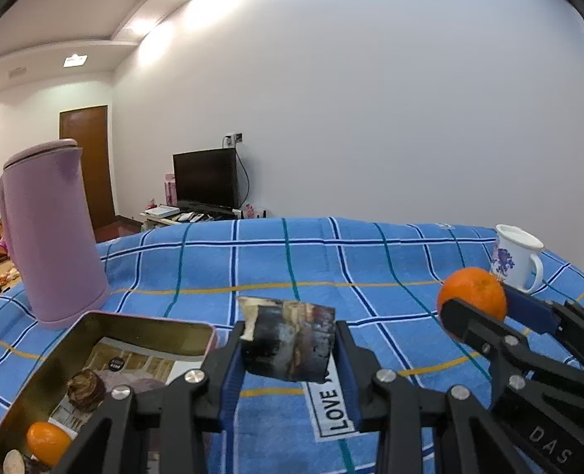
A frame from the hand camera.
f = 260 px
Prompt: What's the straight distance from the blue checked cloth at pixel (340, 263) over to the open tin at pixel (139, 329)?
A) 277 mm B) 154 mm
Response: A

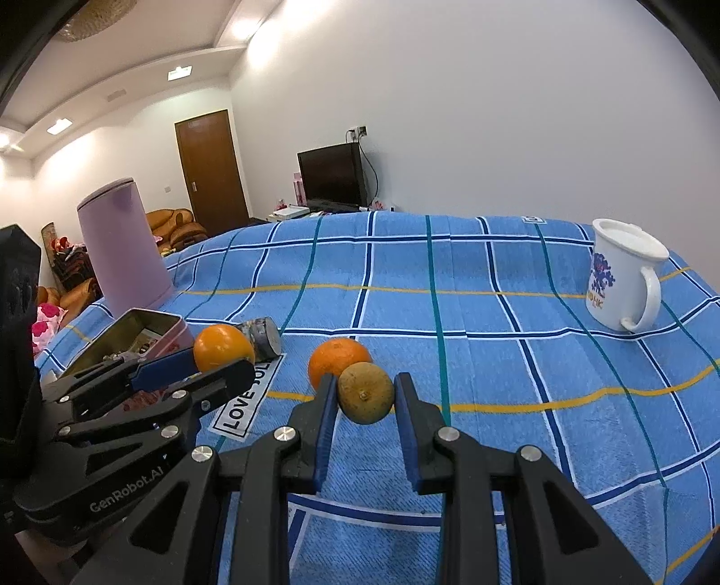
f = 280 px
Prompt: What's the straight distance from the surface at (305, 95) over to the dull yellow-brown citrus at pixel (366, 393)?
A) 1726 mm B) 3858 mm C) 5767 mm D) 2580 mm
Response: D

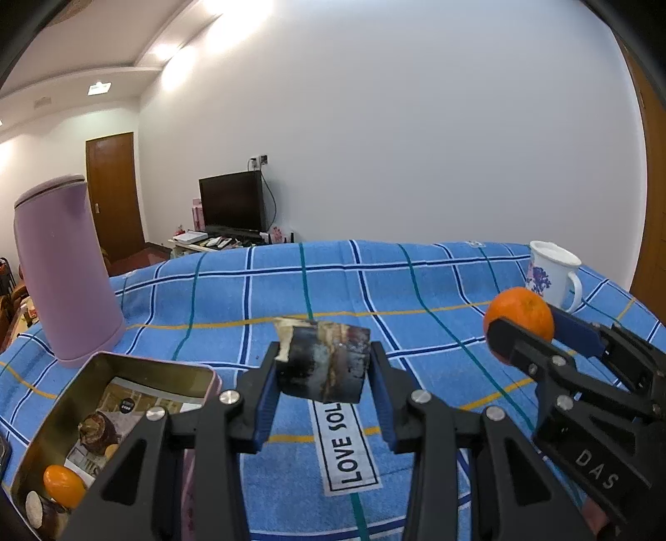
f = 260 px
Prompt: What's the straight distance from the tabletop at pixel (416, 283) over to the surface at (385, 206)?
A) 1832 mm B) 657 mm C) 1097 mm D) 394 mm
Response: C

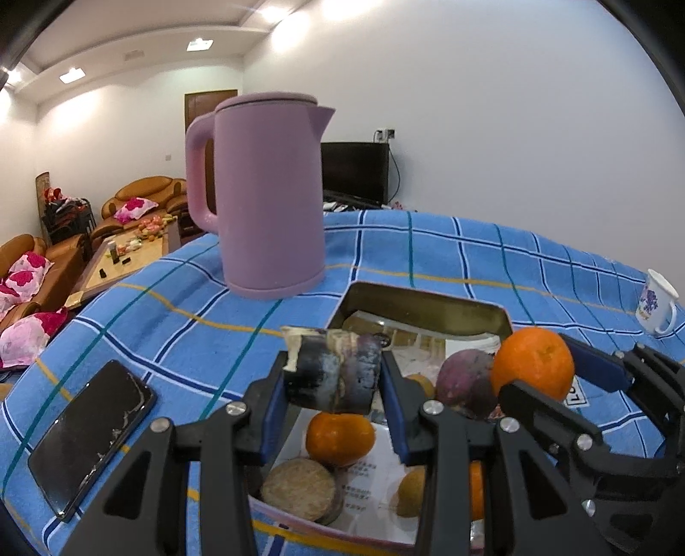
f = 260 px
Prompt: What's the straight distance from the tin at pixel (428, 306) over to the kettle at pixel (265, 192)?
A) 194 mm B) 426 mm C) 287 mm D) 631 mm
Response: A

